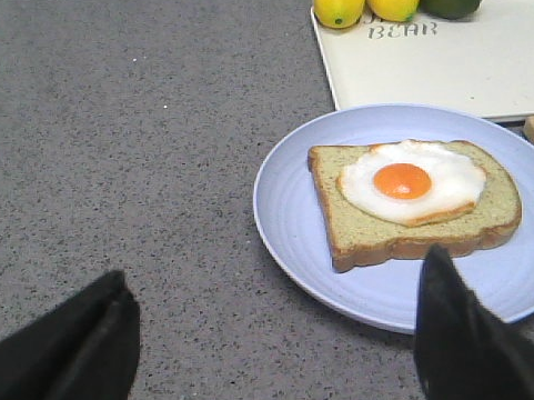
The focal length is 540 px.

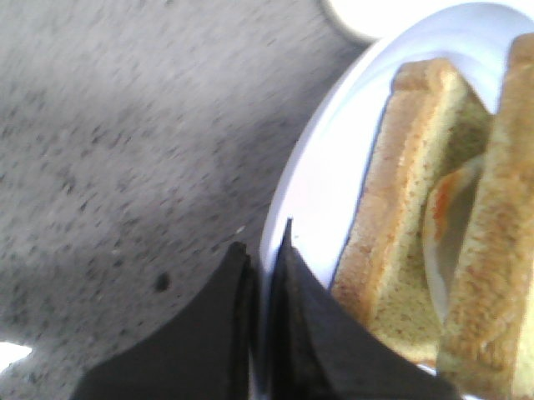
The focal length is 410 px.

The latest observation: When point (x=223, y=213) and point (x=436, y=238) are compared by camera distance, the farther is point (x=223, y=213).
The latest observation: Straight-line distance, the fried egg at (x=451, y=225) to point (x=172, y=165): 11.7 cm.
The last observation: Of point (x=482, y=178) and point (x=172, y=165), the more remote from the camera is point (x=172, y=165).
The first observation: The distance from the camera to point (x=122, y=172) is 45.7 cm.
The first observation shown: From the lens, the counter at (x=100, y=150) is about 48.0 cm away.
